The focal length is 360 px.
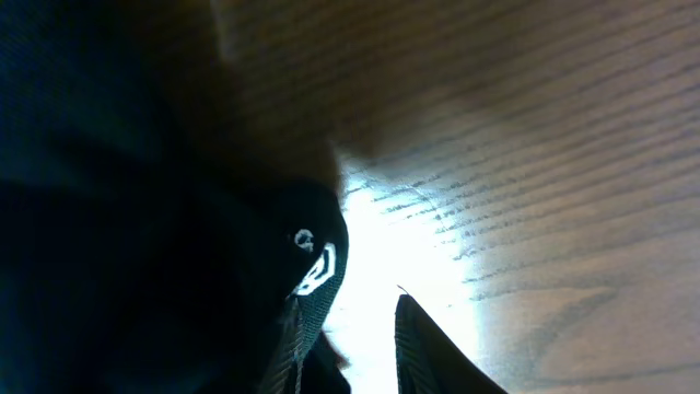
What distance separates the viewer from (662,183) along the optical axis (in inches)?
4.37

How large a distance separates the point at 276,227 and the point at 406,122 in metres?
0.050

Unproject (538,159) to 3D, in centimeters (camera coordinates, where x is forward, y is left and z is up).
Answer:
(10.9, -5.9, 1.1)

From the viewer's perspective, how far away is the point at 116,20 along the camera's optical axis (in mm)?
94

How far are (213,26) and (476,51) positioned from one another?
0.072m

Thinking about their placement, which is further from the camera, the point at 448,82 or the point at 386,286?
the point at 386,286

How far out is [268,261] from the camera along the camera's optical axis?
10.5 cm

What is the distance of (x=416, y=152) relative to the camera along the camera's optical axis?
0.356 ft

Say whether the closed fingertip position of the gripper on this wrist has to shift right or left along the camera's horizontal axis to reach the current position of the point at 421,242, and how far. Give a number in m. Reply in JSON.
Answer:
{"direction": "right", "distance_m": 0.026}

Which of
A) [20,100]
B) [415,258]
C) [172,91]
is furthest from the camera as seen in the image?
[415,258]

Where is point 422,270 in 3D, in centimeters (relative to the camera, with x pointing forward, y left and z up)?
(12.6, -2.7, -2.7)

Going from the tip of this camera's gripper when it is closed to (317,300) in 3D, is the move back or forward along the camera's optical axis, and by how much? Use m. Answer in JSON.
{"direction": "forward", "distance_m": 0.023}

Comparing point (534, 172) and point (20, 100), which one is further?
point (534, 172)

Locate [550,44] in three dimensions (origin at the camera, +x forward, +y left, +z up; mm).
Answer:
(95, -55, 41)

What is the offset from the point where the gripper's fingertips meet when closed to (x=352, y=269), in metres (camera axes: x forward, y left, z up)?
(0.032, -0.002, 0.008)

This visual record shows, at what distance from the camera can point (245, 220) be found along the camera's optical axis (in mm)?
105

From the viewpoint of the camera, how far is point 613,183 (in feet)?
0.365

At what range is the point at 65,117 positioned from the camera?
86 millimetres

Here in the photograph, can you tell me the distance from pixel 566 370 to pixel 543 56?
0.126 m

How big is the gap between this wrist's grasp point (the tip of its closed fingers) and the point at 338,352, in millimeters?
57

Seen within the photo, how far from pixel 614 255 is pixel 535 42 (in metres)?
0.080

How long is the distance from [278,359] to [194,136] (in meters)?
0.072

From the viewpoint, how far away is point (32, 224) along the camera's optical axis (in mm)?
84

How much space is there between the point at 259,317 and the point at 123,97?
72 millimetres

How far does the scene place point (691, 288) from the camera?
127mm

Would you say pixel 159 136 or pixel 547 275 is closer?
pixel 159 136

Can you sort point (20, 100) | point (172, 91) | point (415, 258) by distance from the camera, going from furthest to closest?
point (415, 258), point (172, 91), point (20, 100)
